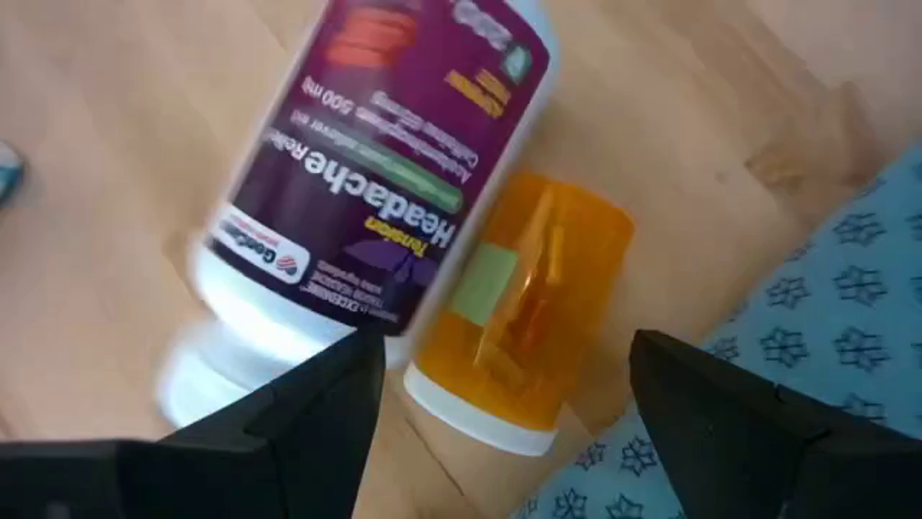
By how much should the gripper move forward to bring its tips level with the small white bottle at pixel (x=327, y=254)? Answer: 1.0 centimeters
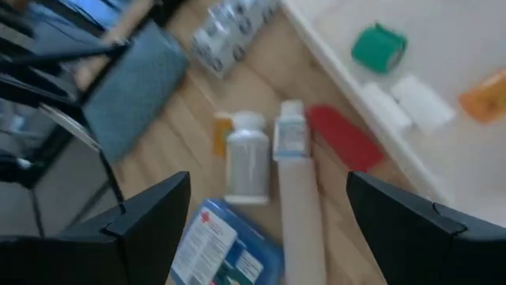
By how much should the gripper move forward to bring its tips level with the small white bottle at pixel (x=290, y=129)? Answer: 25.0 centimeters
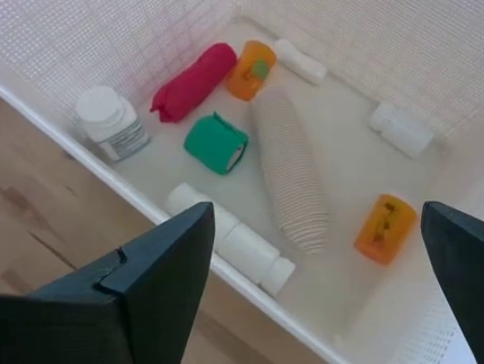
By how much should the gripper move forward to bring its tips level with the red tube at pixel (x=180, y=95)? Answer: 31.4 centimeters
